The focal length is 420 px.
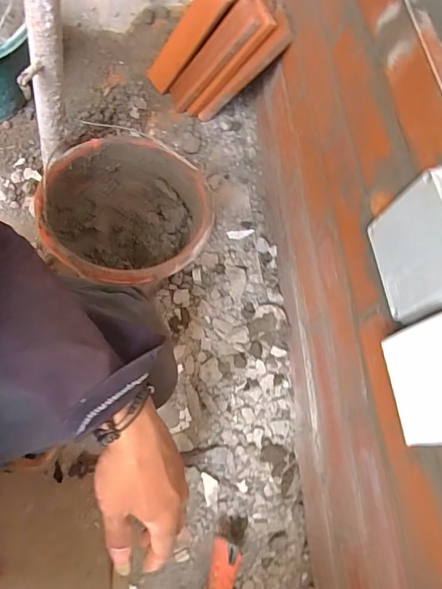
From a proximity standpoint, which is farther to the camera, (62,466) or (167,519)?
(62,466)

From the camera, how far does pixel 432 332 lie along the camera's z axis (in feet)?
1.231

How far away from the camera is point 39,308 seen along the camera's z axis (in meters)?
0.325

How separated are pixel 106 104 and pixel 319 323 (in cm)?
59.3

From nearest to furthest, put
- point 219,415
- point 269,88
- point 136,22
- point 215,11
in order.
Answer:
point 219,415 → point 215,11 → point 269,88 → point 136,22

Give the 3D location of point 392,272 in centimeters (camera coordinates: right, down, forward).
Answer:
(15.2, -2.5, 43.3)

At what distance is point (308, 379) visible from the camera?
633 mm

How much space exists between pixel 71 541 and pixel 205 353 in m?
0.301

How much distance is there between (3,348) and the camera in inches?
12.84

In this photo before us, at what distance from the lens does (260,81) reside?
848 mm

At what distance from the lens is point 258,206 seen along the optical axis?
2.640 ft

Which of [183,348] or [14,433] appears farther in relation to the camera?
[183,348]

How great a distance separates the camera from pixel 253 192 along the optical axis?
32.19 inches

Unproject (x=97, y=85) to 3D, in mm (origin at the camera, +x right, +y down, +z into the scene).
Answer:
(-265, -446, 826)

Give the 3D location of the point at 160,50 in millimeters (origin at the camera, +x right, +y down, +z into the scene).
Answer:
(-133, -520, 844)

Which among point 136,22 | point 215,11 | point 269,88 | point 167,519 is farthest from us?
point 136,22

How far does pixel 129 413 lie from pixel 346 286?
1.035ft

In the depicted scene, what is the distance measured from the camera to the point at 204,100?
81.3 centimetres

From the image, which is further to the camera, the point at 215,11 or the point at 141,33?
the point at 141,33

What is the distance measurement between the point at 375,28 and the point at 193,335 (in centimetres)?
46.0

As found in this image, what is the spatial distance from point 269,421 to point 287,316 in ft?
0.519

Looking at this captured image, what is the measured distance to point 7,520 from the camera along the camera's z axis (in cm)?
53.2

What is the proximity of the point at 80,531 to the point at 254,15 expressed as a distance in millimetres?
818
